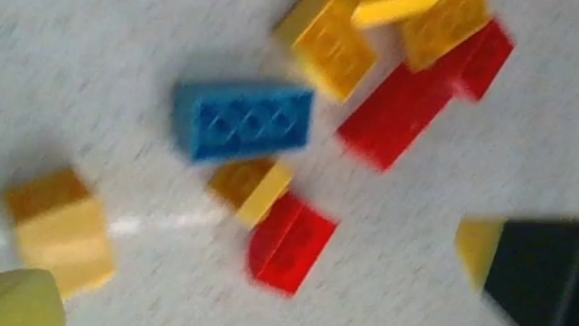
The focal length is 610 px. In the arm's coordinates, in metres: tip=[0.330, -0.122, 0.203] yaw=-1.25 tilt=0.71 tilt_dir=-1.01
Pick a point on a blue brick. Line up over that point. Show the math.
Blue brick: at (221, 119)
Going straight down, the gripper lands at: (28, 55)
Error right in the picture: about 0.072 m
Error up in the picture: about -0.039 m
Picture right, in the arm's axes = (cos(yaw), sin(yaw)) = (cos(-1.25), sin(-1.25)) = (0.315, -0.949)
Picture up, in the arm's axes = (-sin(yaw), cos(yaw)) = (0.949, 0.315)
Move = error right * picture right + error up * picture up = 0.072 * (0.315, -0.949) + (-0.039) * (0.949, 0.315) = (-0.014, -0.081) m
New position = tip + move = (0.330, -0.122) + (-0.014, -0.081) = (0.316, -0.203) m
Length of the move = sqrt((-0.014)^2 + (-0.081)^2) = 0.082 m
Lined up before moving (within 0.02 m)? 0.082 >= 0.02, so no
